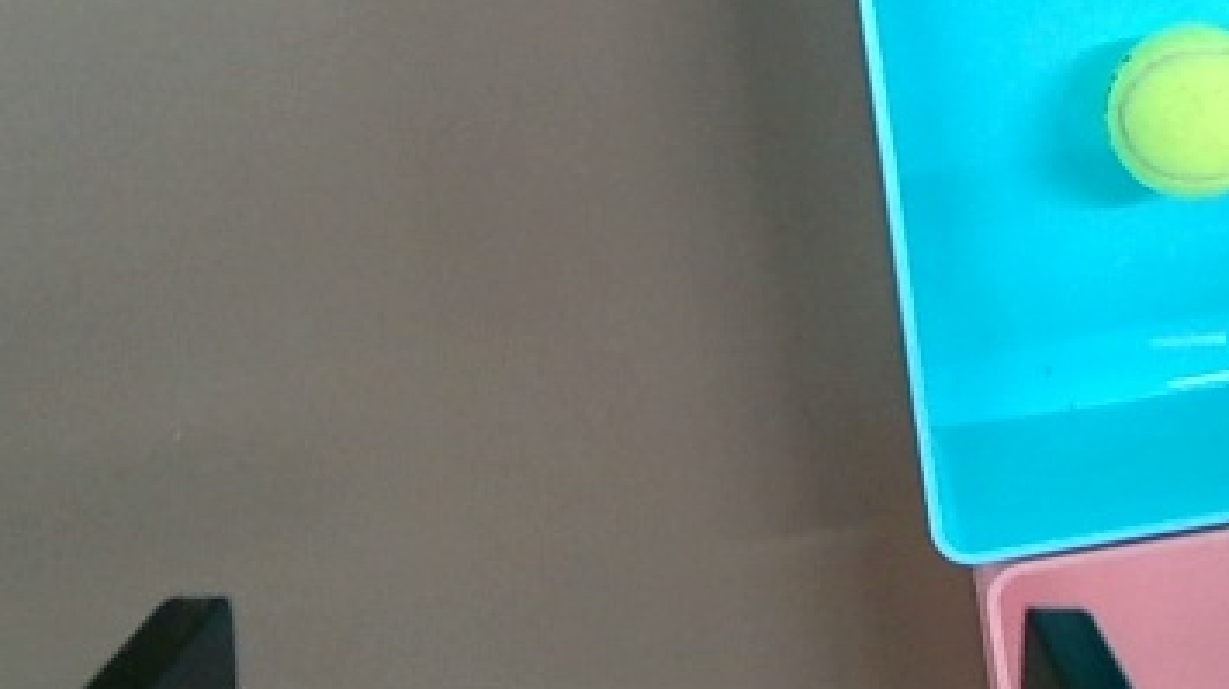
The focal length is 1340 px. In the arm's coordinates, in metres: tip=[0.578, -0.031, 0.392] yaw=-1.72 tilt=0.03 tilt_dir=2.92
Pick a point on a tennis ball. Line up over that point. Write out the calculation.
Tennis ball: at (1192, 109)
Where the gripper would land: (694, 157)
Offset right in the image ~ 0.183 m
Offset up in the image ~ 0.026 m
Image right, in the arm's axes = (cos(yaw), sin(yaw)) = (cos(-1.72), sin(-1.72)) = (-0.149, -0.989)
Image up, in the arm's axes = (-sin(yaw), cos(yaw)) = (0.989, -0.149)
Move = offset right * image right + offset up * image up = 0.183 * (-0.149, -0.989) + 0.026 * (0.989, -0.149) = (-0.002, -0.185) m
Goal = tip + move = (0.578, -0.031) + (-0.002, -0.185) = (0.576, -0.216) m
Length of the move = sqrt((-0.002)**2 + (-0.185)**2) = 0.185 m
Lined up before moving (within 0.02 m)? 0.185 >= 0.02, so no
